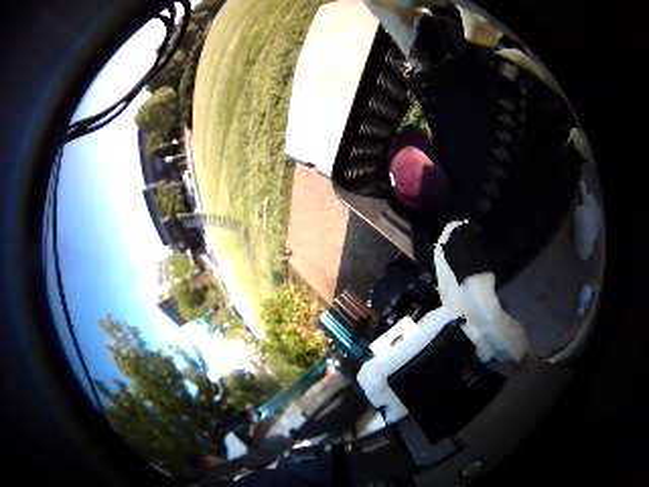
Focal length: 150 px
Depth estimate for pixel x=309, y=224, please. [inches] about 58.6 in
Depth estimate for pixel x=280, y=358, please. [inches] about 61.3 in
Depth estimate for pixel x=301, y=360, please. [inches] about 60.9 in
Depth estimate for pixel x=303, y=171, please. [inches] about 49.8 in
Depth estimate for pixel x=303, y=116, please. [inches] about 14.8 in
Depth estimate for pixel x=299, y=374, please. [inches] about 59.3 in
